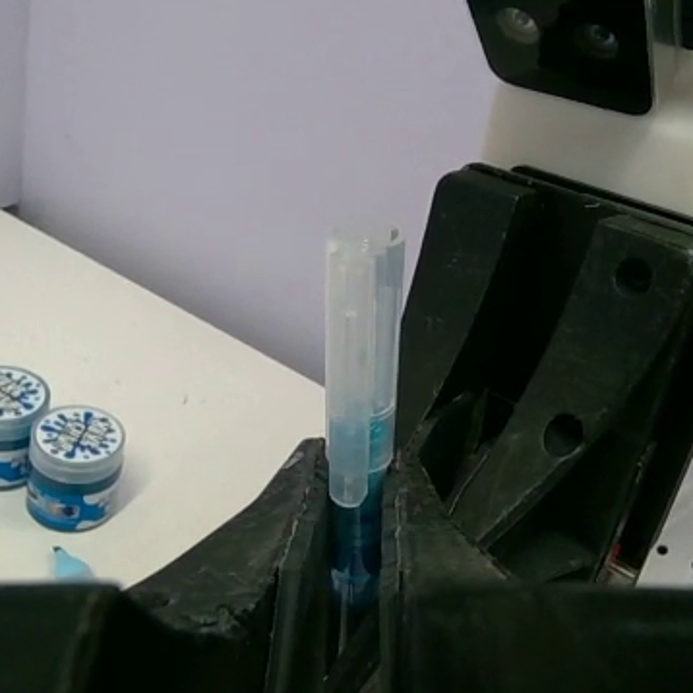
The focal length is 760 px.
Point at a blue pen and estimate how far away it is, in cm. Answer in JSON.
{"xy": [362, 264], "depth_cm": 10.7}
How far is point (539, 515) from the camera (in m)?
0.172
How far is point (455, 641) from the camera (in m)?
0.033
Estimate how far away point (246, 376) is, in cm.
77.1
